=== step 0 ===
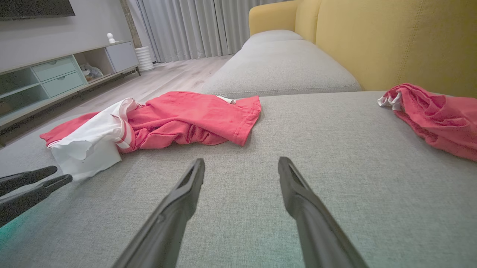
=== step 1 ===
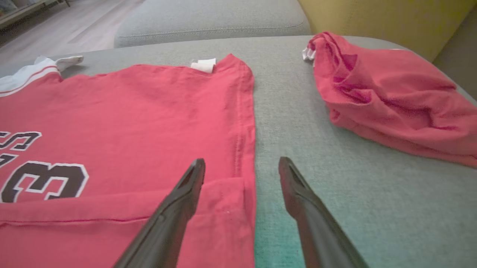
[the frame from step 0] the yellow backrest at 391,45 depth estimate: 48.1 cm
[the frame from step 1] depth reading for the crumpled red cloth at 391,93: 14.7 cm
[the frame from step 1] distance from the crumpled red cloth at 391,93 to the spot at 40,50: 213.0 cm
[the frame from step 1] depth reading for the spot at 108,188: 14.3 cm
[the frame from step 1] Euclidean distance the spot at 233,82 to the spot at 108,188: 15.6 cm
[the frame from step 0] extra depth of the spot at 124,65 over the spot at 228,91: 187.3 cm
